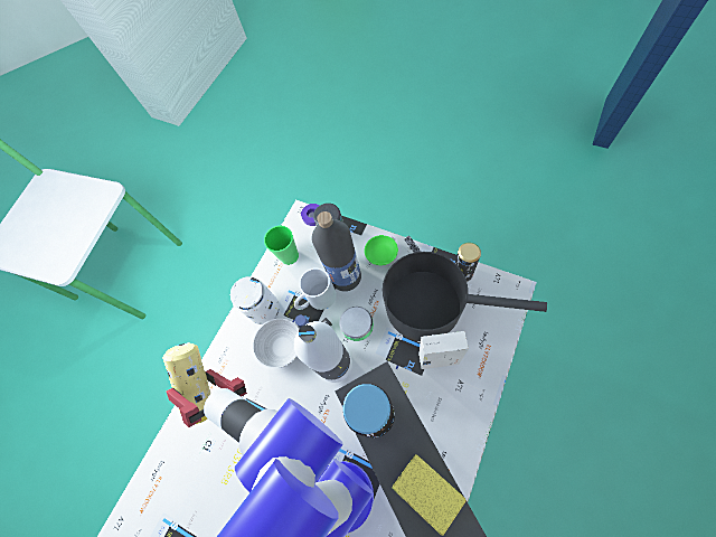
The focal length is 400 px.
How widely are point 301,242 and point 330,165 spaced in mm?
986

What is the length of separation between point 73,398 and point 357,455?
1.44 meters

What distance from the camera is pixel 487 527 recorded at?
4.368ft

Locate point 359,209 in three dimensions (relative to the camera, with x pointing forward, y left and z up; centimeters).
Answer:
(190.0, -0.8, 28.2)

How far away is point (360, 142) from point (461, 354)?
1.50 metres

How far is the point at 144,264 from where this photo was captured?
1911mm

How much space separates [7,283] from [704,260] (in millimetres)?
3168

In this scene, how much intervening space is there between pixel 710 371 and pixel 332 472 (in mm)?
1497

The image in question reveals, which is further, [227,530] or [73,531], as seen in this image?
[73,531]

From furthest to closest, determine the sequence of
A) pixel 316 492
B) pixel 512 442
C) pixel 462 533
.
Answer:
pixel 512 442, pixel 462 533, pixel 316 492

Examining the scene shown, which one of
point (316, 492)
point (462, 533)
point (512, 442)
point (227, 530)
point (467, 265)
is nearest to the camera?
point (227, 530)

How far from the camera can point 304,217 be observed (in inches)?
45.85

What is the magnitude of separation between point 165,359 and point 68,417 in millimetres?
1321

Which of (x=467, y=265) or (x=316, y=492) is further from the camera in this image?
(x=467, y=265)

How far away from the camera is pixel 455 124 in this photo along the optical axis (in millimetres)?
2044

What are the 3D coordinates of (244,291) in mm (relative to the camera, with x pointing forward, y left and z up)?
(963, 276, -56)

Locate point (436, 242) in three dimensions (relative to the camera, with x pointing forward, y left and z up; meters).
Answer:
(1.784, -0.356, 0.119)

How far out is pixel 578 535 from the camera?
1.29 metres

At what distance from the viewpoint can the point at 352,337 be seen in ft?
3.24

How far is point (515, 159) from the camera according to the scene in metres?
1.92

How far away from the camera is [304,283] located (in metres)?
1.03

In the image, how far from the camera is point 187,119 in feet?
7.49
